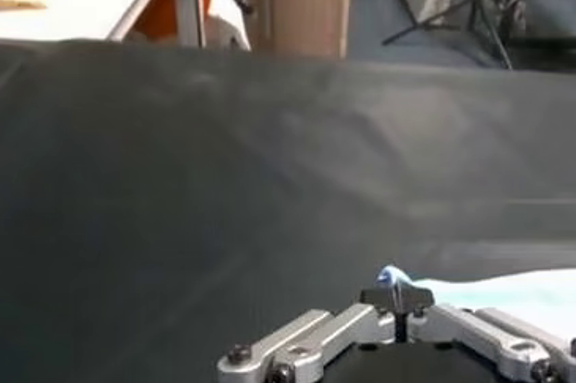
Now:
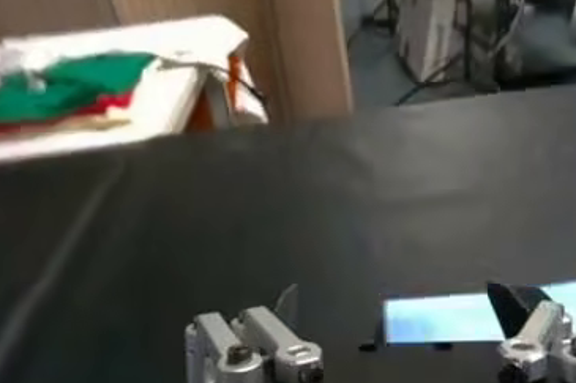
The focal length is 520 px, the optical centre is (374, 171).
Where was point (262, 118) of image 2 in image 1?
[240, 34]
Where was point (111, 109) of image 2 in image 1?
out of view
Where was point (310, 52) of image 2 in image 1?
out of view
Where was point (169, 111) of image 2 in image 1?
[109, 3]
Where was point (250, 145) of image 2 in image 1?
[219, 84]
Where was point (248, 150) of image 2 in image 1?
[216, 91]
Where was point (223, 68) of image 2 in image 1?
out of view
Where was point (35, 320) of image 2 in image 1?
out of view
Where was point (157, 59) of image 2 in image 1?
out of view
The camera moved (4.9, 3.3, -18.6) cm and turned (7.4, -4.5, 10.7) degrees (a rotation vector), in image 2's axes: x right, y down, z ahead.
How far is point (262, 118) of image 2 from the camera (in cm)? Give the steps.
Match in image 1: (240, 34)
Lens distortion: small
Without the rotation = (240, 34) rotated by (-7.4, 4.5, -10.7) degrees = (269, 127)
Parallax in y = 127 - 118 = 9 px, too small to triangulate
Depth ≈ 123.0 cm
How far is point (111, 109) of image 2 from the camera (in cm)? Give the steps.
Match in image 1: out of view, so can't triangulate
Depth ≈ 63.7 cm
